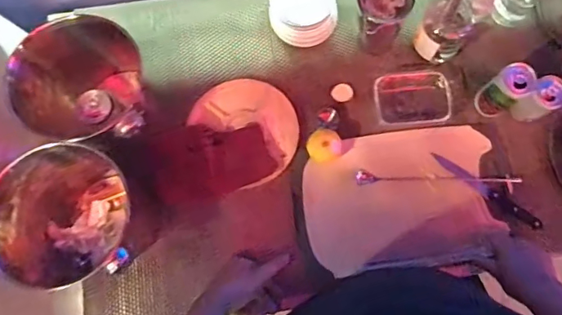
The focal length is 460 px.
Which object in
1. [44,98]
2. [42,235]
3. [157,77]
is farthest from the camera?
[157,77]

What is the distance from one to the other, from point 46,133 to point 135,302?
31.9cm

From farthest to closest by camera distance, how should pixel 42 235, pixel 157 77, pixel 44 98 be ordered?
pixel 157 77 > pixel 42 235 > pixel 44 98

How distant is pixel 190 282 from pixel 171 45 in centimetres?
44.3

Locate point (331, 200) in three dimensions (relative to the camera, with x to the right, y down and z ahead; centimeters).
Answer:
(9.2, 7.4, 81.4)

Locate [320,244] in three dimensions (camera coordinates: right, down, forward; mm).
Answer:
(73, 148, 813)

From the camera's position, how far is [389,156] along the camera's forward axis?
2.680ft

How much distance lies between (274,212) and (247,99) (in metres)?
0.21

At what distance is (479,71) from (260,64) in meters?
0.43

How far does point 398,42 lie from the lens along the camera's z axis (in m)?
0.91

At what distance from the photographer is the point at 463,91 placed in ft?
2.75

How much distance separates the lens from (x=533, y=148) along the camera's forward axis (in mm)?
812

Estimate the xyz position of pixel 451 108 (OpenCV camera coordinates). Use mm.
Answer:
(315, -90, 813)

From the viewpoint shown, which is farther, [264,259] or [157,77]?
[157,77]

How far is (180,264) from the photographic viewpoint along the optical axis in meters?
0.86

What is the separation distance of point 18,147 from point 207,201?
29.9 centimetres

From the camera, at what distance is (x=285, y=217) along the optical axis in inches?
33.32

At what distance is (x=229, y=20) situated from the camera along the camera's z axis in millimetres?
921

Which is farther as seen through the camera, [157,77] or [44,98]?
[157,77]

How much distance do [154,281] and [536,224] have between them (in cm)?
67.2

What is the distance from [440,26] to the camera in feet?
2.40

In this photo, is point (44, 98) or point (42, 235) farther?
point (42, 235)

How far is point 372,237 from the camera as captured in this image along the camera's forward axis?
80.9cm
